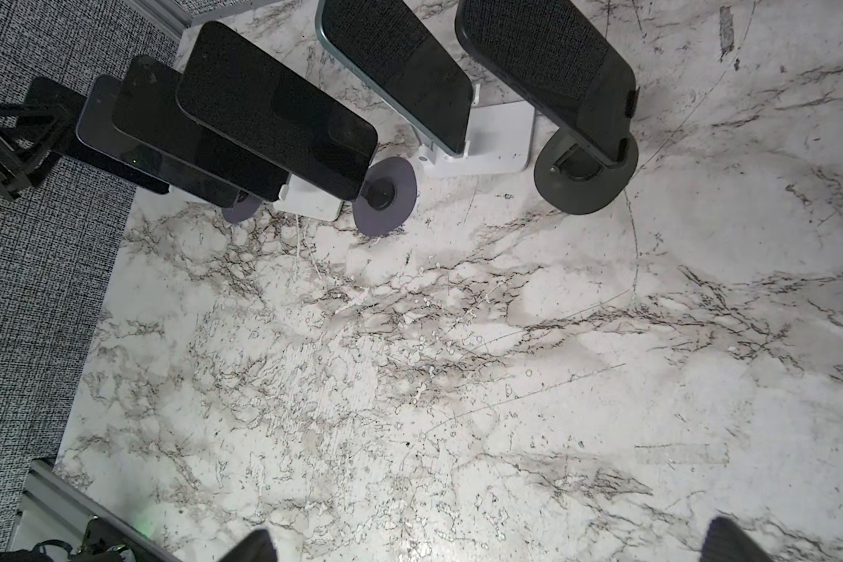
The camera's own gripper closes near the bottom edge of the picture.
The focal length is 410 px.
Before grasping the black stand @ (580, 184), what lateral and vertical alignment move is needed (inches)? Answer: right by 4.0 in, then up by 1.2 in
how far ahead along the gripper direction is the black stand @ (580, 184)
Use inches. Answer: about 11.7 in
